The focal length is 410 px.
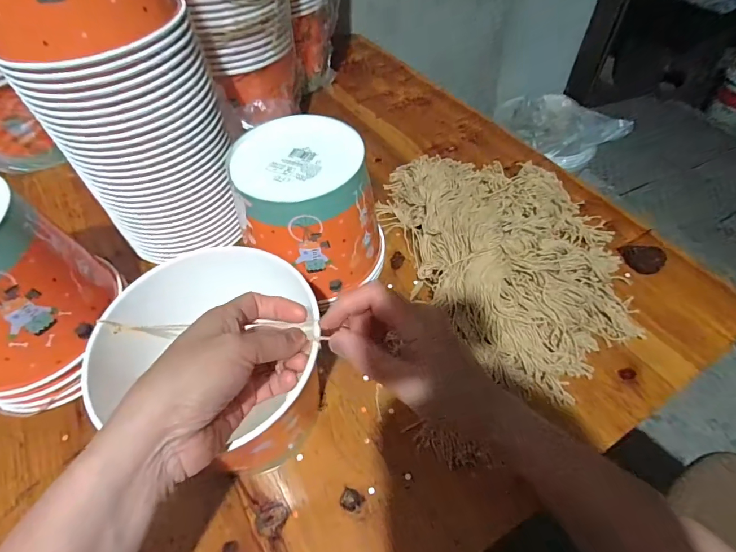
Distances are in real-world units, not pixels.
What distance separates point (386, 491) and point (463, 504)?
0.211 feet

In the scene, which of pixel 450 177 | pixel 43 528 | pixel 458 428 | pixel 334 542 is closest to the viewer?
pixel 43 528

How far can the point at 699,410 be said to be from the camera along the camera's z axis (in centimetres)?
105.3

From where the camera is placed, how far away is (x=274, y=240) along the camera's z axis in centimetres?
38.4

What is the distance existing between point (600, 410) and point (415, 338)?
245mm

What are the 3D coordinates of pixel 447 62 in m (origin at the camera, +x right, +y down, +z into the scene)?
(0.219, -0.586, 1.124)

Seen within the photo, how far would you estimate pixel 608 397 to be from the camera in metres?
0.39

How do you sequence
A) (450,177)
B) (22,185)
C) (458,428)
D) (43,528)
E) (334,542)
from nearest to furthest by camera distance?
(43,528) → (334,542) → (458,428) → (450,177) → (22,185)

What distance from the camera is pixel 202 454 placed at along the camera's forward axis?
0.21 m

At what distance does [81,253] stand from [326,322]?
0.918ft

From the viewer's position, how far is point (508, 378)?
1.224 ft

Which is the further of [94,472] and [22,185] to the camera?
[22,185]

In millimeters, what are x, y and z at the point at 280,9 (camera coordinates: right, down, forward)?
(-109, -330, 509)

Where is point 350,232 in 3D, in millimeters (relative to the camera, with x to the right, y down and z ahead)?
(-18, -43, 405)

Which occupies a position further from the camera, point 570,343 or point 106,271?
point 106,271

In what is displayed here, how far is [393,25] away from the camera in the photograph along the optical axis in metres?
0.98

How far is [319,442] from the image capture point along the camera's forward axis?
0.38 meters

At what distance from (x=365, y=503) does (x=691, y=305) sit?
1.295 ft

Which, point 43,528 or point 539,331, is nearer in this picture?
point 43,528

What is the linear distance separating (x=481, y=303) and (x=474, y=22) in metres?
0.96

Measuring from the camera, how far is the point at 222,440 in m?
0.23

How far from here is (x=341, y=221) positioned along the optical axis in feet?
1.26

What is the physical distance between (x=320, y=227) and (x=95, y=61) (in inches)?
8.59
